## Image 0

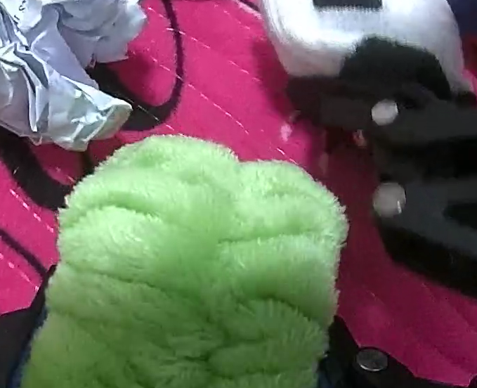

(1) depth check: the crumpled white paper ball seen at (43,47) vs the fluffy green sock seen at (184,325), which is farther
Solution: The crumpled white paper ball.
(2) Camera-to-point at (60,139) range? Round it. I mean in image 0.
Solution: About 0.10 m.
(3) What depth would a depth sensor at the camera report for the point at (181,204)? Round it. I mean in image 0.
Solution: About 0.08 m.
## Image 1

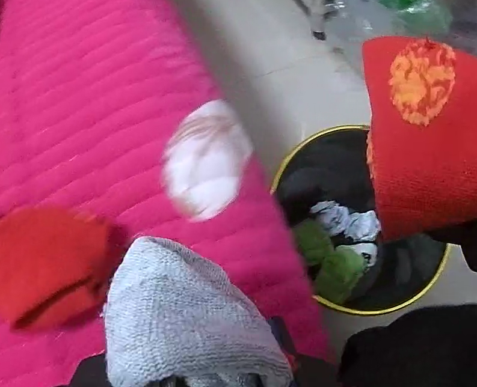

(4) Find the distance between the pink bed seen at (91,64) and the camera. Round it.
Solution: About 0.25 m.
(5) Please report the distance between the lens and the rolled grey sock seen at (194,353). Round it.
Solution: About 0.07 m.
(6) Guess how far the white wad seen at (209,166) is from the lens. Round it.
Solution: About 0.22 m.
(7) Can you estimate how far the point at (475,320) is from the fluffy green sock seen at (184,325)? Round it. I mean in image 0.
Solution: About 0.15 m.
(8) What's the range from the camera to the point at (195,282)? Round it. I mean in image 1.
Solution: About 0.09 m.
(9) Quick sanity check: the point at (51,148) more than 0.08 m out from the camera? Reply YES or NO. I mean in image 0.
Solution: YES.
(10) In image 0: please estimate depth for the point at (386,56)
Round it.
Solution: About 0.11 m.
